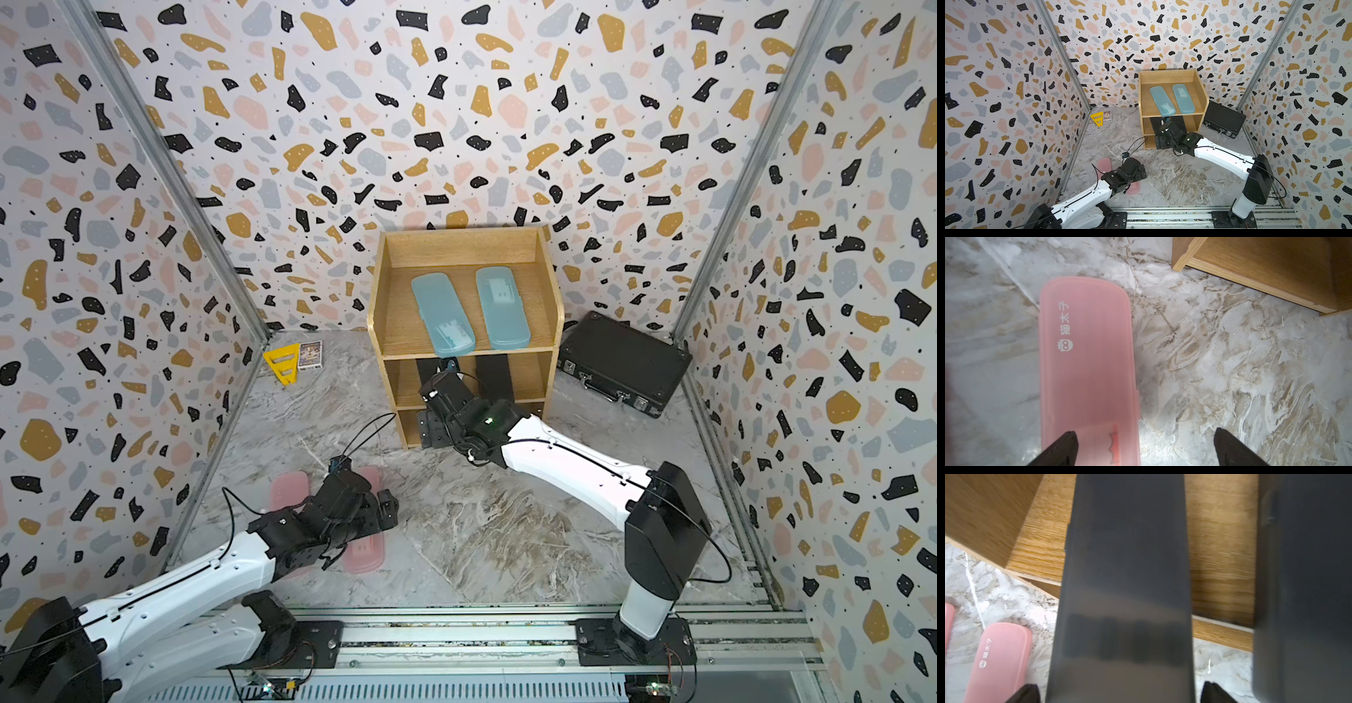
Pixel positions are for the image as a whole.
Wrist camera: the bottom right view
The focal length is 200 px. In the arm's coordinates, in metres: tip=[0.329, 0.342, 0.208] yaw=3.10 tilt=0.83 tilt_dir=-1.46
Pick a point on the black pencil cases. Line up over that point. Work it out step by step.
Black pencil cases: pixel (1127, 558)
Spot straight below the gripper: (1123, 694)
Offset right in the image: about 0.003 m
Offset up in the image: about 0.062 m
Image right, in the arm's axes = (cos(yaw), sin(yaw)) = (cos(3.10), sin(3.10)) = (-0.999, 0.042)
Image up, in the arm's axes = (-sin(yaw), cos(yaw)) = (-0.042, -0.999)
Move = offset right * image right + offset up * image up = 0.003 * (-0.999, 0.042) + 0.062 * (-0.042, -0.999) = (-0.006, -0.062) m
Target = tip + move = (0.329, 0.342) + (-0.006, -0.062) = (0.323, 0.280) m
Distance to move = sqrt((-0.006)^2 + (-0.062)^2) = 0.062 m
Lined up before the move (within 0.02 m)? 0.062 >= 0.02, so no
